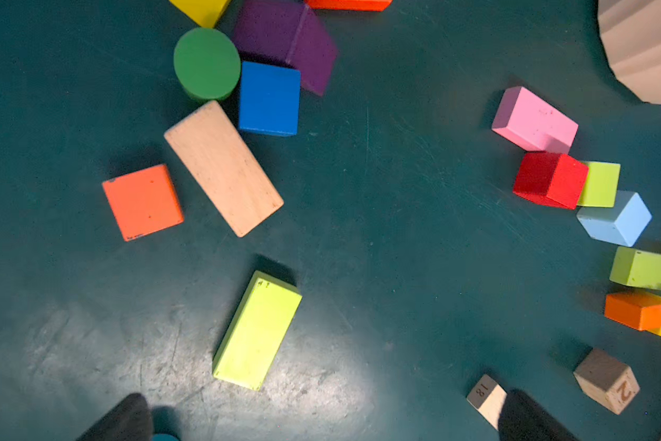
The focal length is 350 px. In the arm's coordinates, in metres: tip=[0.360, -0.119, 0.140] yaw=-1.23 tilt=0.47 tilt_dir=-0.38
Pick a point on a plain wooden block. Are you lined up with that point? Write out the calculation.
Plain wooden block: at (206, 141)
Where the gripper would land: (257, 261)
Offset right in the image: about -0.027 m
Offset up in the image: about 0.067 m
Image right, in the arm's axes = (cos(yaw), sin(yaw)) = (cos(-1.23), sin(-1.23)) = (0.334, -0.942)
Image up, in the arm's axes = (-sin(yaw), cos(yaw)) = (0.942, 0.334)
Move = offset right * image right + offset up * image up = -0.027 * (0.334, -0.942) + 0.067 * (0.942, 0.334) = (0.054, 0.048) m
Target = tip + move = (0.360, -0.119) + (0.054, 0.048) = (0.414, -0.071) m
Length of the move = sqrt(0.054^2 + 0.048^2) = 0.072 m
Lined up (within 0.02 m)? 0.072 >= 0.02, so no
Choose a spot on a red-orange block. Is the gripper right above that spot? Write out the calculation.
Red-orange block: at (139, 194)
Where the gripper would land: (257, 261)
Offset right in the image: about -0.060 m
Offset up in the image: about 0.044 m
Image right, in the arm's axes = (cos(yaw), sin(yaw)) = (cos(-1.23), sin(-1.23)) = (0.334, -0.942)
Image up, in the arm's axes = (-sin(yaw), cos(yaw)) = (0.942, 0.334)
Move = offset right * image right + offset up * image up = -0.060 * (0.334, -0.942) + 0.044 * (0.942, 0.334) = (0.021, 0.071) m
Target = tip + move = (0.360, -0.119) + (0.021, 0.071) = (0.381, -0.048) m
Length of the move = sqrt(0.021^2 + 0.071^2) = 0.074 m
Lined up (within 0.02 m)? 0.074 >= 0.02, so no
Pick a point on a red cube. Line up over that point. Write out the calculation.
Red cube: at (550, 176)
Where the gripper would land: (257, 261)
Offset right in the image: about 0.191 m
Offset up in the image: about 0.045 m
Image right, in the arm's axes = (cos(yaw), sin(yaw)) = (cos(-1.23), sin(-1.23)) = (0.334, -0.942)
Image up, in the arm's axes = (-sin(yaw), cos(yaw)) = (0.942, 0.334)
Move = offset right * image right + offset up * image up = 0.191 * (0.334, -0.942) + 0.045 * (0.942, 0.334) = (0.106, -0.165) m
Target = tip + move = (0.360, -0.119) + (0.106, -0.165) = (0.466, -0.284) m
Length of the move = sqrt(0.106^2 + (-0.165)^2) = 0.196 m
Lined up before moving (within 0.02 m)? 0.196 >= 0.02, so no
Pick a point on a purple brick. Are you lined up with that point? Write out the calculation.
Purple brick: at (279, 33)
Where the gripper would land: (257, 261)
Offset right in the image: about 0.011 m
Offset up in the image: about 0.118 m
Image right, in the arm's axes = (cos(yaw), sin(yaw)) = (cos(-1.23), sin(-1.23)) = (0.334, -0.942)
Image up, in the arm's axes = (-sin(yaw), cos(yaw)) = (0.942, 0.334)
Move = offset right * image right + offset up * image up = 0.011 * (0.334, -0.942) + 0.118 * (0.942, 0.334) = (0.115, 0.029) m
Target = tip + move = (0.360, -0.119) + (0.115, 0.029) = (0.475, -0.090) m
Length of the move = sqrt(0.115^2 + 0.029^2) = 0.119 m
Lined up (within 0.02 m)? 0.119 >= 0.02, so no
